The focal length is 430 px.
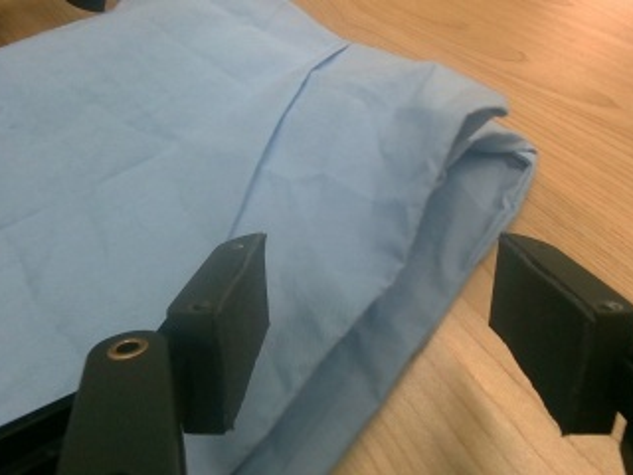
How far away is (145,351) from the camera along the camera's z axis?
0.064m

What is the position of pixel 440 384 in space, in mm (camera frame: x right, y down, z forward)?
(36, 43, 124)

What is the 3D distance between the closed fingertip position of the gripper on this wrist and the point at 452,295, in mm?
38

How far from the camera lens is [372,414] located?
121 millimetres

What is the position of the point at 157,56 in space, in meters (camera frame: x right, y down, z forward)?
(-0.071, -0.081, 0.198)

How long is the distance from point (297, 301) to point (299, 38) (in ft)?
0.411

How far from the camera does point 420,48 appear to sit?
0.730 feet

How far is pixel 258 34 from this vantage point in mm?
192

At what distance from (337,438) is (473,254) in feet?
0.237

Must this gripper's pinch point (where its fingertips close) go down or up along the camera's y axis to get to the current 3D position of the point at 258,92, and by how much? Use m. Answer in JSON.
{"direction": "up", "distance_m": 0.064}

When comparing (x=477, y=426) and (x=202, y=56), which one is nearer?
(x=477, y=426)

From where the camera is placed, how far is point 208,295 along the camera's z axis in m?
0.072

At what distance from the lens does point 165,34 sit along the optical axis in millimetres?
204

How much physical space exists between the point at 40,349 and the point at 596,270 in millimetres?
174

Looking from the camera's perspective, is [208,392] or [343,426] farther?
[343,426]

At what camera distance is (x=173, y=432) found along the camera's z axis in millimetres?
50

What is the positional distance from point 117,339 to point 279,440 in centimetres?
6.5

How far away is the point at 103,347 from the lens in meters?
0.066

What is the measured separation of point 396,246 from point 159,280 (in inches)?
2.81

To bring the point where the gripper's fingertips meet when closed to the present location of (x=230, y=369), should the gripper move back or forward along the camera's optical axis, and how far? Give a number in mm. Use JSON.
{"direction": "back", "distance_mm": 40}

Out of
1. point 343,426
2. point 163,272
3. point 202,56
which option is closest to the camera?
point 343,426

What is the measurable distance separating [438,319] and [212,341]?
3.34 inches

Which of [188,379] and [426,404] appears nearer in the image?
[188,379]

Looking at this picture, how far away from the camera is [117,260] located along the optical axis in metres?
0.146

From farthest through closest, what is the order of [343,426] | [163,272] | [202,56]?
1. [202,56]
2. [163,272]
3. [343,426]

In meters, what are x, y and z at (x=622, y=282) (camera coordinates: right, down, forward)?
(0.102, 0.015, 0.136)

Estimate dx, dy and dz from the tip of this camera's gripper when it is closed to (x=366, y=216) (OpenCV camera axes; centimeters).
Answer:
(-0.2, -1.2, 1.3)
